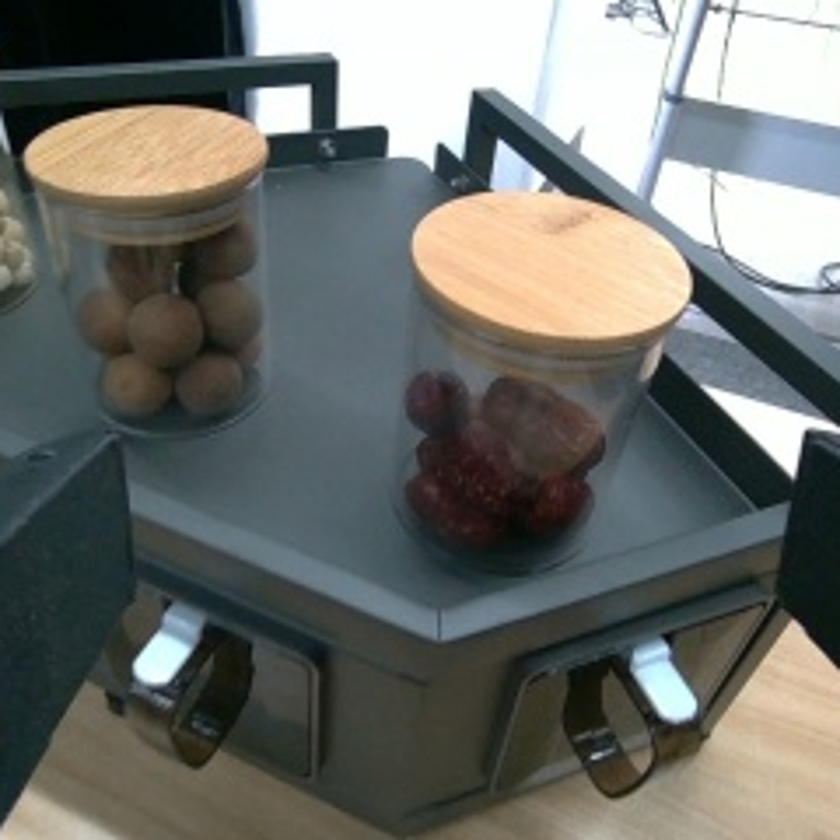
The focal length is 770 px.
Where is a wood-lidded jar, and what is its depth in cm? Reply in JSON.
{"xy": [551, 281], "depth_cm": 16.6}
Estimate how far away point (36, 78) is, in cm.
32.4
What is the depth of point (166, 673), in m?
0.197
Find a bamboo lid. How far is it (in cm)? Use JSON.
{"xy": [148, 159], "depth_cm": 19.9}
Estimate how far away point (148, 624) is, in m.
0.223
